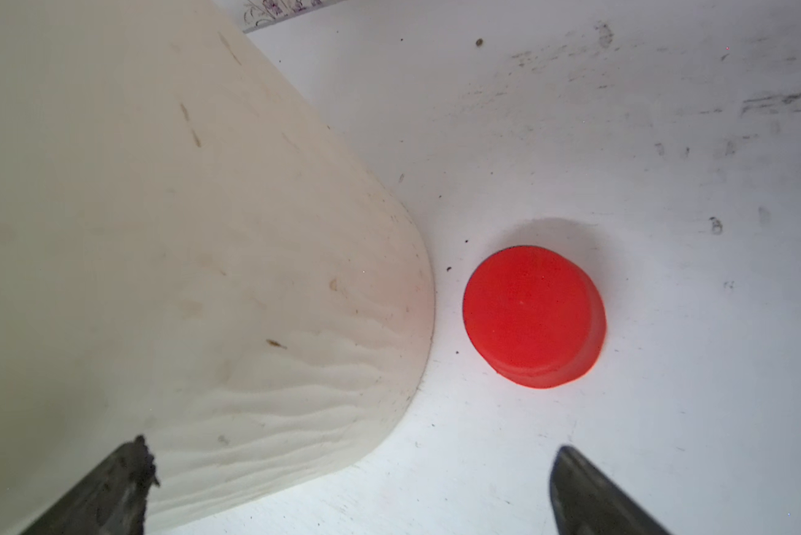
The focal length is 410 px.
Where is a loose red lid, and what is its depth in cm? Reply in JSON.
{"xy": [533, 315], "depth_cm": 21.1}
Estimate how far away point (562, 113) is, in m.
0.265
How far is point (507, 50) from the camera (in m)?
0.301
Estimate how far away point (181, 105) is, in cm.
11.1
